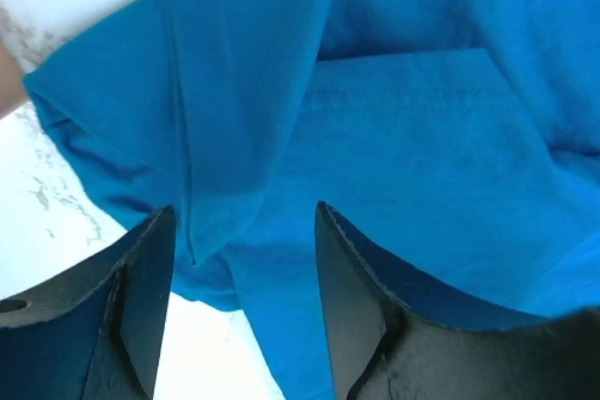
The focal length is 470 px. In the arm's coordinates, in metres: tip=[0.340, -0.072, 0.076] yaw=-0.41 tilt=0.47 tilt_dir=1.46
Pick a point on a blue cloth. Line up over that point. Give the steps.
Blue cloth: at (397, 49)
Spot straight below the gripper: (252, 183)
Offset right in the picture ≈ 0.051 m
Offset up in the picture ≈ 0.042 m
Picture right, in the arm's axes = (cos(yaw), sin(yaw)) = (cos(-0.41), sin(-0.41)) = (0.917, -0.399)
Picture up, in the arm's axes = (-sin(yaw), cos(yaw)) = (0.399, 0.917)
Move = offset right * picture right + offset up * picture up = 0.051 * (0.917, -0.399) + 0.042 * (0.399, 0.917) = (0.064, 0.018) m
Target = tip + move = (0.340, -0.072) + (0.064, 0.018) = (0.404, -0.054) m
Distance to move = sqrt(0.064^2 + 0.018^2) = 0.066 m
Lined up before the move (within 0.02 m)? 0.066 >= 0.02, so no
